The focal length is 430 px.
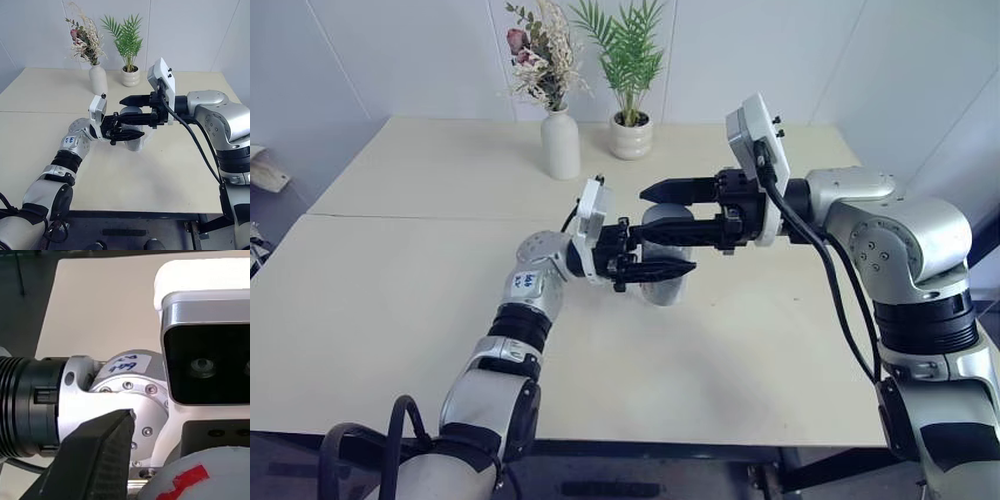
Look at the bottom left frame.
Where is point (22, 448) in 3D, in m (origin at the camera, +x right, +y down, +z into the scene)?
(-0.050, 0.037, 0.228)

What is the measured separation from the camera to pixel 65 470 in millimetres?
74

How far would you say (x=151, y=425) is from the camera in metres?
0.211

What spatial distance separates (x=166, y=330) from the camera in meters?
0.118

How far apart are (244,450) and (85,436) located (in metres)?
0.034

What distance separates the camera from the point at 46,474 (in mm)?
77

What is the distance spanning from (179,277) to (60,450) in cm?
6.4

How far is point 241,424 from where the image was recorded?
147 millimetres

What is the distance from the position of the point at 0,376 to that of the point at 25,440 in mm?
34

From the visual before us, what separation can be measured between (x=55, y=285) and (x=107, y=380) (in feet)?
1.598

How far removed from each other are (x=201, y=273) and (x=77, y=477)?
72 millimetres

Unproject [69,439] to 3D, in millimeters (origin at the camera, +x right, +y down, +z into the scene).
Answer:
(-10, 12, 83)

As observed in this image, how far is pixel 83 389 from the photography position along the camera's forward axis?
221mm

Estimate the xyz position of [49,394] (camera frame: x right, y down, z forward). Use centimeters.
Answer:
(-3.5, 0.9, 21.8)

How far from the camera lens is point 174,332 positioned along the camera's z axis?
118 mm

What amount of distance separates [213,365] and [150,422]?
0.089 metres

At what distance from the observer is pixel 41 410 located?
218 millimetres

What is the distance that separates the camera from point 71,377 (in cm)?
22.0
